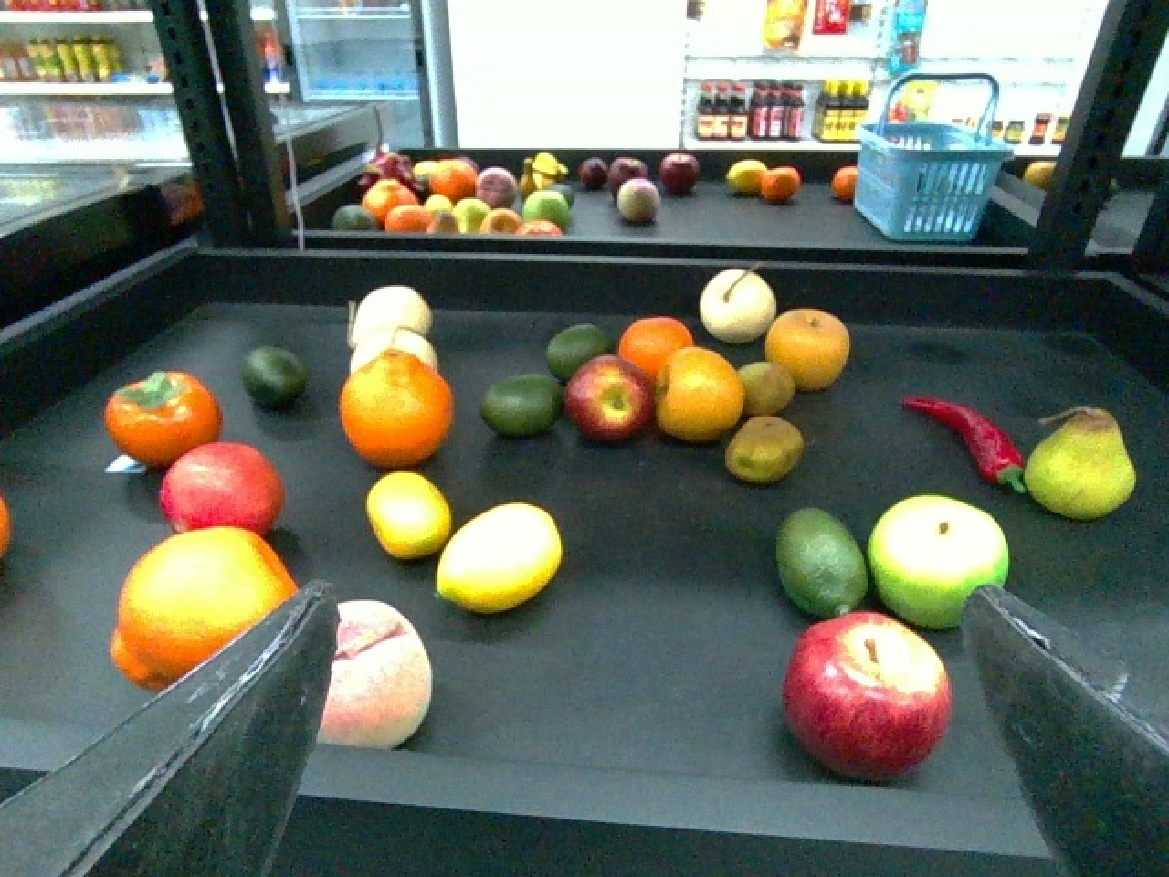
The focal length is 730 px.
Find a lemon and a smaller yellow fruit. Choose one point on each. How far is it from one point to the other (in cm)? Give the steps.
Lemon: at (499, 558), depth ≈ 48.7 cm
Smaller yellow fruit: at (408, 512), depth ≈ 53.9 cm
Offset in the image plane ≈ 7.8 cm
Depth offset = 53.9 - 48.7 = 5.2 cm
Distance = √(offset in the image plane² + depth offset²) = √(7.8² + 5.2²) = 9.4 cm
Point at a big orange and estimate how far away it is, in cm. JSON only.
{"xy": [192, 600], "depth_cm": 39.4}
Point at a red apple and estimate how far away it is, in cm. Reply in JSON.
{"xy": [868, 693], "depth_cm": 35.7}
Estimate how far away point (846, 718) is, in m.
0.357
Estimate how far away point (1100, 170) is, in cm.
113.6
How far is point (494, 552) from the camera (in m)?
0.489
